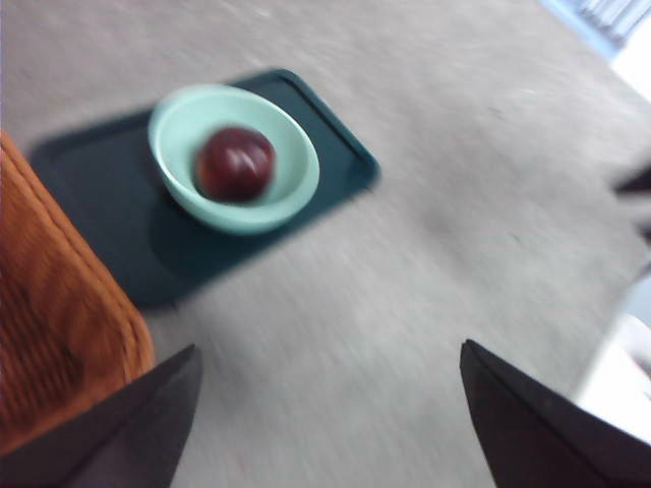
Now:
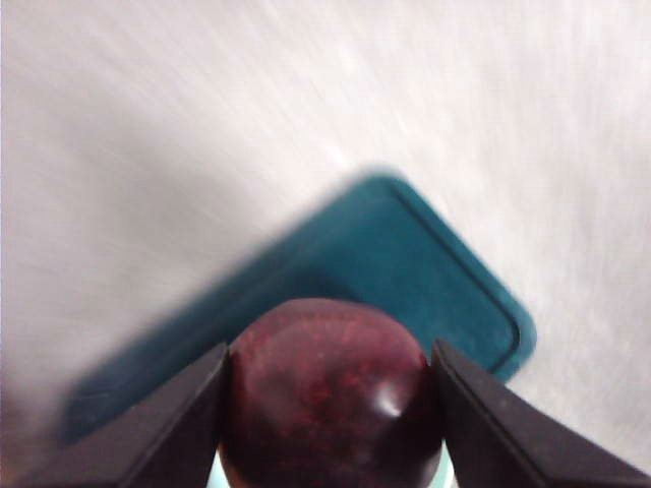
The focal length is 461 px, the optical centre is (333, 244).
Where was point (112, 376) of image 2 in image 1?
[80, 142]
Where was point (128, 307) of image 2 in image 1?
[94, 109]
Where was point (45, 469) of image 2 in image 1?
on the gripper
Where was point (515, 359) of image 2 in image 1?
[366, 186]
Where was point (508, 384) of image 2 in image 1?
[361, 201]
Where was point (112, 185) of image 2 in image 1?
[89, 39]
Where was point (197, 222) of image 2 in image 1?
[150, 72]
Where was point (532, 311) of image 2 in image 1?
[379, 166]
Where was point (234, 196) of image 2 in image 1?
[178, 64]
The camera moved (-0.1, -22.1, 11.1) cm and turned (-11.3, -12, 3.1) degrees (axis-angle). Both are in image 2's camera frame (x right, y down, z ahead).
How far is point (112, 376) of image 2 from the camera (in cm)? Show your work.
Same point in image 1: (80, 142)
Lens distortion: small
Corrected for the turn = (80, 142) rotated by (11.3, 12, -3.1) degrees = (176, 66)
Disparity in y = 66 - 376 = -310 px
Pixels from centre = 66 - 244 = -178 px
Depth = (focal length * move down - pixels from centre * move ahead) / disparity = (461 * (-22.1) - (-178) * 11.1) / (-310) = (-10188.1 - (-1975.8)) / (-310) = -8212.3 / (-310) = 26.5 cm
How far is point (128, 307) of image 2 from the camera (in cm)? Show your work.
Same point in image 1: (94, 109)
Lens distortion: small
Corrected for the turn = (94, 109) rotated by (11.3, 12, -3.1) degrees = (184, 30)
Disparity in y = 30 - 307 = -277 px
Pixels from centre = 30 - 244 = -214 px
Depth = (focal length * move down - pixels from centre * move ahead) / disparity = (461 * (-22.1) - (-214) * 11.1) / (-277) = (-10188.1 - (-2375.4)) / (-277) = -7812.7 / (-277) = 28.2 cm
